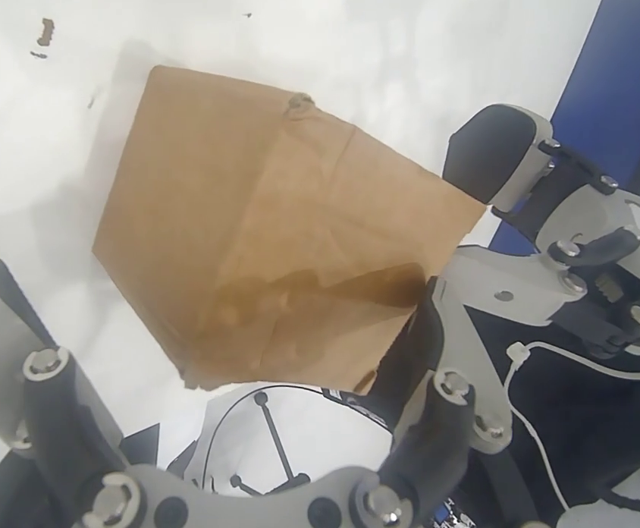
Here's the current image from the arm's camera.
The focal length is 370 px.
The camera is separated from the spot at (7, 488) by 6.0 cm.
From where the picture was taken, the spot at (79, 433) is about 6.2 cm away.
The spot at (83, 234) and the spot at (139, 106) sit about 5.5 cm from each other.
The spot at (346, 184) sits 9.4 cm from the camera.
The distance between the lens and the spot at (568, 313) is 14.1 cm.
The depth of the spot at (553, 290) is 13.6 cm.
